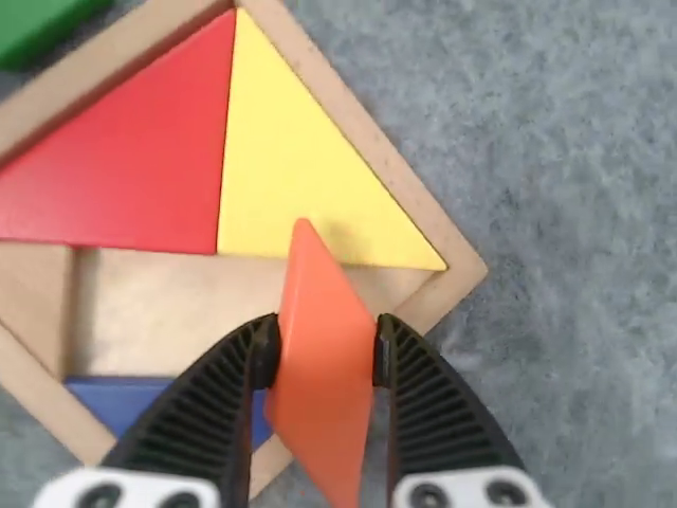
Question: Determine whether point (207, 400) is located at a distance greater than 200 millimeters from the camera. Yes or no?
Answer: No.

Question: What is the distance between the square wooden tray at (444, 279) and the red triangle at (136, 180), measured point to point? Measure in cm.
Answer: About 9.2 centimeters apart.

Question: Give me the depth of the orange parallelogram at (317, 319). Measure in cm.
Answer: It's roughly 12.0 centimeters from the lens.

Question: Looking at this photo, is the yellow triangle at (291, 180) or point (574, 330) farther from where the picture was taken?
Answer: I'd go with point (574, 330).

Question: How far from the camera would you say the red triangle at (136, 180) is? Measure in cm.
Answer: About 12.7 centimeters.

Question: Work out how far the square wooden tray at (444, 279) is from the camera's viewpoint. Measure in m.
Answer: Estimated at 0.146 meters.

